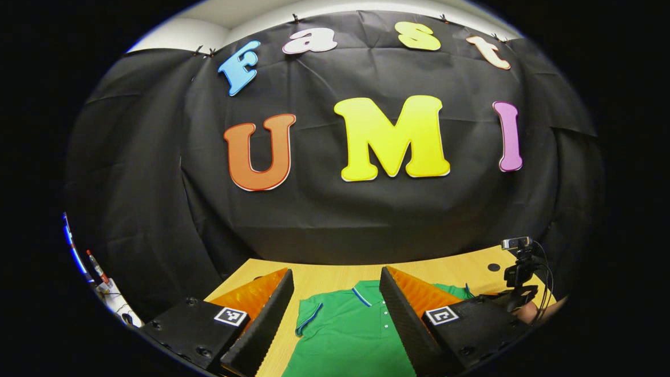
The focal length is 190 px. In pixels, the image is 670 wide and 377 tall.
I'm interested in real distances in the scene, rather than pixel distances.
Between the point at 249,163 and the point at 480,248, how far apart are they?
0.928 m

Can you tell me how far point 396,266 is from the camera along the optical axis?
530 mm

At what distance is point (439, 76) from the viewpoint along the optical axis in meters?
0.432

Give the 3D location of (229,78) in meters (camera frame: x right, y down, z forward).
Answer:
(-0.465, -0.555, 0.564)

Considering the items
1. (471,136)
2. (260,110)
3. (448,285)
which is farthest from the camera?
(260,110)

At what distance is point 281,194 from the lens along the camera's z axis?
1.916ft

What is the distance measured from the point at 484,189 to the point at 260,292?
2.120 ft

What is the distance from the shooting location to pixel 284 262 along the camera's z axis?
0.624m

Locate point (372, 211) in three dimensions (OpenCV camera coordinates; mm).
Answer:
(113, 79, 534)

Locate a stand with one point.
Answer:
(518, 268)

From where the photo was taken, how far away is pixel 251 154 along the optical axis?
1.933 feet

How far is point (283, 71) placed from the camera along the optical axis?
0.528 m

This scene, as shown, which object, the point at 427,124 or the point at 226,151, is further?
the point at 226,151

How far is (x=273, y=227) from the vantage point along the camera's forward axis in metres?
0.604

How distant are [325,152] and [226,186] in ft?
1.365

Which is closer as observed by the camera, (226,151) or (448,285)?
(448,285)

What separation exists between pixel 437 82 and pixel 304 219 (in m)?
0.692

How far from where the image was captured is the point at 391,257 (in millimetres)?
553
